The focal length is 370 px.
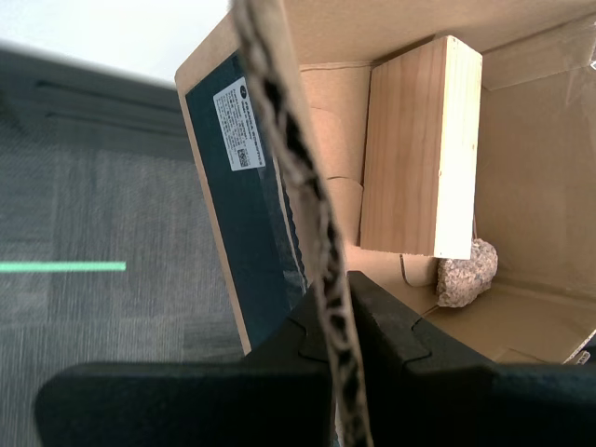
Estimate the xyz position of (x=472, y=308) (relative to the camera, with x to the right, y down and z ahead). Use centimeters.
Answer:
(13.3, 6.3, 28.4)

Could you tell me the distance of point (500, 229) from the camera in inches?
11.95

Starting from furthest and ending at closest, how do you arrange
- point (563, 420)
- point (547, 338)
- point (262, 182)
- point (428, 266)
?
1. point (428, 266)
2. point (547, 338)
3. point (262, 182)
4. point (563, 420)

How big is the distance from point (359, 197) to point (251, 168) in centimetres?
12.4

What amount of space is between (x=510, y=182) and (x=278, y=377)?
0.305 metres

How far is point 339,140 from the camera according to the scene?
23.5 cm

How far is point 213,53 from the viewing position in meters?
0.136

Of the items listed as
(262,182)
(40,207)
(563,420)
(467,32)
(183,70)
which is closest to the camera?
(563,420)

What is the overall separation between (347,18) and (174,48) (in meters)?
0.089

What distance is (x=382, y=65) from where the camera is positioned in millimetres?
237

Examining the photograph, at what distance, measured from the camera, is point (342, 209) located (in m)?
0.238

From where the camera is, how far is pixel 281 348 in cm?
6.2

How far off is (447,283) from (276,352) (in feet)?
0.806

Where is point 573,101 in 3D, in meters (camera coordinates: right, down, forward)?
(0.178, -0.083, 0.238)

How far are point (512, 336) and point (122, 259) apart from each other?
779 mm

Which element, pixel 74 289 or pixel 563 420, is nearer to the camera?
pixel 563 420

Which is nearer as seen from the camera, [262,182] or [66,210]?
[262,182]

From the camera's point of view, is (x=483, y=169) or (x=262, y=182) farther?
(x=483, y=169)

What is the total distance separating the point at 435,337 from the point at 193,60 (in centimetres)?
14.4

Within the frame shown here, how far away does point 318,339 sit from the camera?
0.214ft

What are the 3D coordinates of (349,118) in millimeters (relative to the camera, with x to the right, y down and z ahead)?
(31, -71, 239)

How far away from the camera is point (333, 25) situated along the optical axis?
0.511 feet

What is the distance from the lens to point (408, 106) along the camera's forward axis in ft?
0.710
